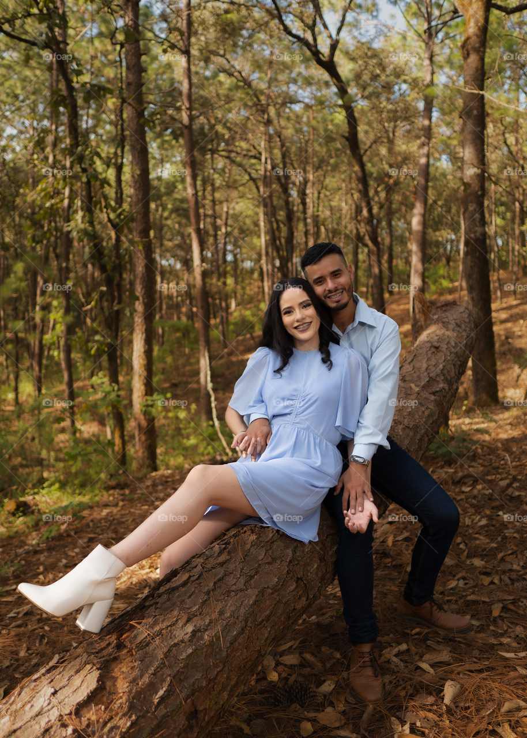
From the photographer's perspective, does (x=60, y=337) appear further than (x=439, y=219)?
No

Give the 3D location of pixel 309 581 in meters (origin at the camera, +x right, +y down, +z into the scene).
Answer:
(0.21, 0.94, 2.19)

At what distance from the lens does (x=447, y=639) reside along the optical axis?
2.54m

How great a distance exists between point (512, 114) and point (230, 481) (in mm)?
15201

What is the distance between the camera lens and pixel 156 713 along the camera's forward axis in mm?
1554

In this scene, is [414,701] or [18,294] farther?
[18,294]

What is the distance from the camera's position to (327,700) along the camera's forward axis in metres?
2.19

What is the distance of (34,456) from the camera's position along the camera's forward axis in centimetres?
833

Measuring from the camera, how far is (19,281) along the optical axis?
9164 mm

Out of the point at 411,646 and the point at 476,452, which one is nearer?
the point at 411,646

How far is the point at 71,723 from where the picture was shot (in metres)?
1.49

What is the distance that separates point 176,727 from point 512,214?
23.1 m

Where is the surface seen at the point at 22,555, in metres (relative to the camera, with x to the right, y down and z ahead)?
(-1.99, 1.54, 4.09)

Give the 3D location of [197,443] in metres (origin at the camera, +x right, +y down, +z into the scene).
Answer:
(-1.26, 1.41, 9.46)

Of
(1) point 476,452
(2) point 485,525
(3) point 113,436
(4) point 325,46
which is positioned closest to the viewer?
(2) point 485,525

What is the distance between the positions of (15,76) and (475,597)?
13.9 m

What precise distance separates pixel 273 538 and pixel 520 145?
61.6 feet

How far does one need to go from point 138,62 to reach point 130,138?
0.91 meters

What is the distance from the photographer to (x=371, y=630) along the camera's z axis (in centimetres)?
227

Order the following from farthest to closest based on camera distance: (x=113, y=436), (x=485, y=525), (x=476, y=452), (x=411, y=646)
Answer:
1. (x=113, y=436)
2. (x=476, y=452)
3. (x=485, y=525)
4. (x=411, y=646)

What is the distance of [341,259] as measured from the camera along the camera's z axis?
267cm

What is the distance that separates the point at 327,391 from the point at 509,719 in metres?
1.48

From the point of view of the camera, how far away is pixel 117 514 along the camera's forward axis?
4.93 m
